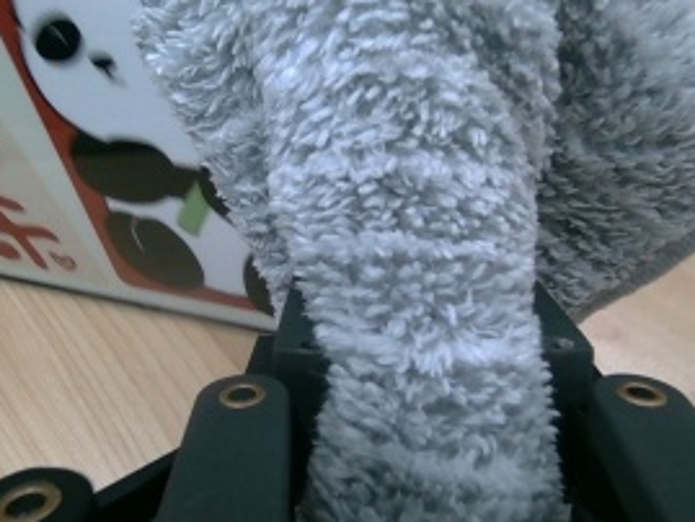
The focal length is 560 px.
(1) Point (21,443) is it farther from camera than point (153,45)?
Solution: Yes.
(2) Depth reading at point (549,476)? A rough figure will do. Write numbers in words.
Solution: Seventy millimetres.
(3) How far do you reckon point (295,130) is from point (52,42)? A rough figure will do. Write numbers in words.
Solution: One hundred twelve millimetres.
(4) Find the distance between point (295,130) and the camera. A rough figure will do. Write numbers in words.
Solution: Seventy-three millimetres.
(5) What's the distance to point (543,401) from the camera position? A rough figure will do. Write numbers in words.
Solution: Seventy-two millimetres.
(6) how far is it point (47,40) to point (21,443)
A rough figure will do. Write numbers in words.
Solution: One hundred seventy-three millimetres.
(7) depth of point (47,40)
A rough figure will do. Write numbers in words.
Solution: One hundred forty-nine millimetres.
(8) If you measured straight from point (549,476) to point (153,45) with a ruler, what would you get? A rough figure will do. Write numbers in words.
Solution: Eighty-two millimetres.
